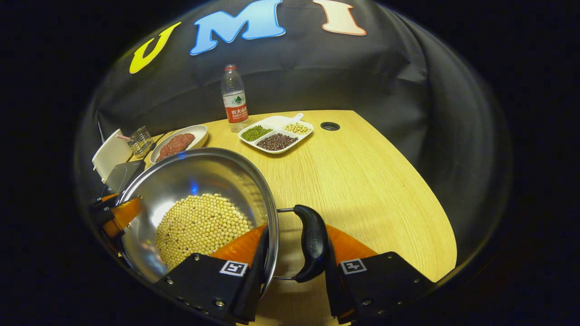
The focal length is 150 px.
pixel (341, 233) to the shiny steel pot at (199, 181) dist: 22cm
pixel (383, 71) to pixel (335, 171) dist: 52cm
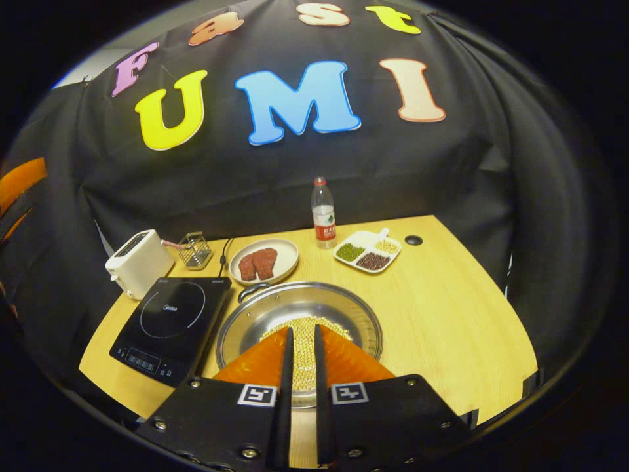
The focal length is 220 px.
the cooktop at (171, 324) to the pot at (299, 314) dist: 28cm
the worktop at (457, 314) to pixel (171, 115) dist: 102cm
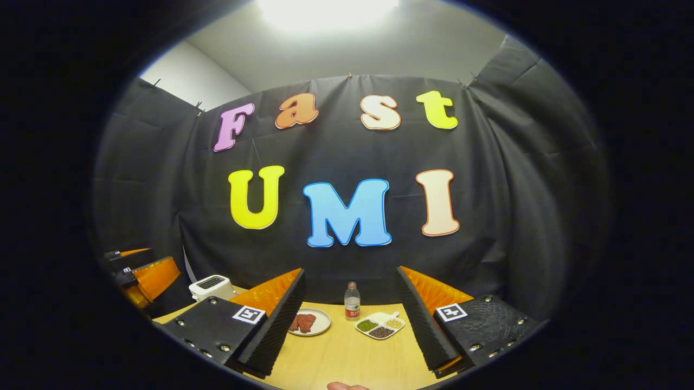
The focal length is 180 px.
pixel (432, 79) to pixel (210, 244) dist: 165cm
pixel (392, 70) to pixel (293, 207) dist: 170cm
